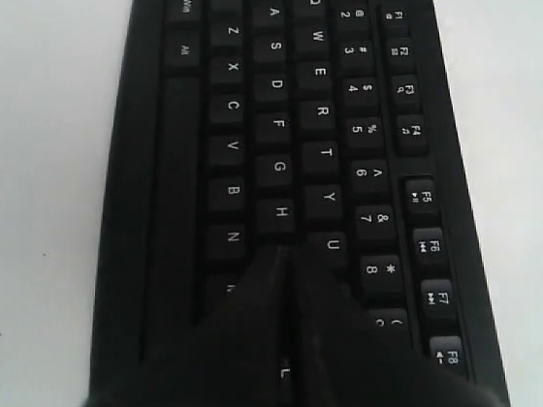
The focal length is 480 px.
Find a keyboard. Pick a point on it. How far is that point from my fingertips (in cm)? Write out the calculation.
Where the fingertips would meet: pixel (287, 304), depth ~ 12.0 cm
Keyboard: pixel (264, 102), depth ~ 20.3 cm
Forward = object depth - fingertip depth = 20.3 - 12.0 = 8.3 cm
Right of the fingertips ~ -0.9 cm
Down from the fingertips ~ -6.3 cm
Total distance = sqrt(forward**2 + right**2 + down**2) = sqrt(8.3**2 + (-0.9)**2 + (-6.3)**2) = 10.5 cm
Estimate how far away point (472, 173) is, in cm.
20.8
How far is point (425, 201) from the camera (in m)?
0.18
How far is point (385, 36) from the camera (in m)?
0.21
